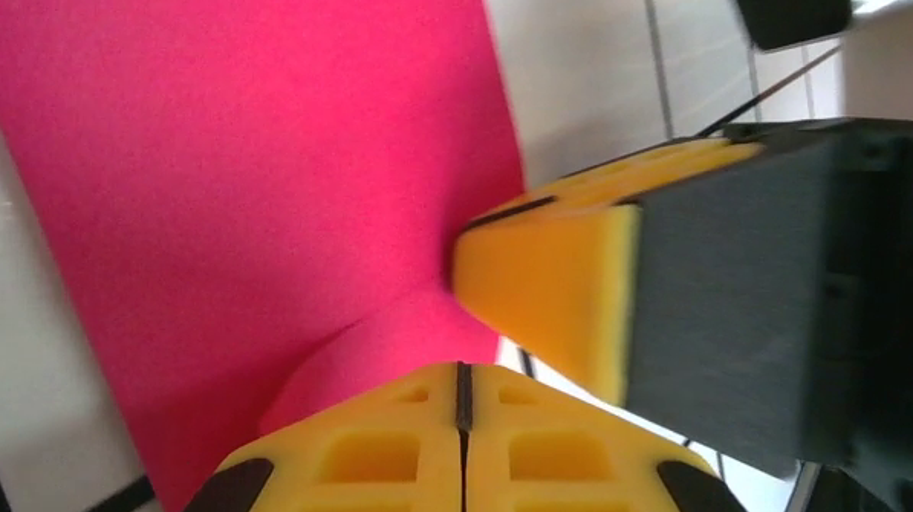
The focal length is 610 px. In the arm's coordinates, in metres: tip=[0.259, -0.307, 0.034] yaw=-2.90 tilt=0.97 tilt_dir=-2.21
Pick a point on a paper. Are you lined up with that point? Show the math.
Paper: at (245, 80)
Going straight down, the gripper lands at: (360, 369)
Offset right in the picture ≈ -0.025 m
Offset up in the picture ≈ 0.049 m
Picture right, in the arm's axes = (cos(yaw), sin(yaw)) = (cos(-2.90), sin(-2.90)) = (-0.971, -0.239)
Picture up, in the arm's axes = (-sin(yaw), cos(yaw)) = (0.239, -0.971)
Move = offset right × picture right + offset up × picture up = -0.025 × (-0.971, -0.239) + 0.049 × (0.239, -0.971) = (0.036, -0.042) m
Target = tip + move = (0.259, -0.307) + (0.036, -0.042) = (0.295, -0.349) m
Distance to move = √(0.036² + (-0.042)²) = 0.055 m
Lined up (within 0.02 m)? 0.055 ≥ 0.02, so no
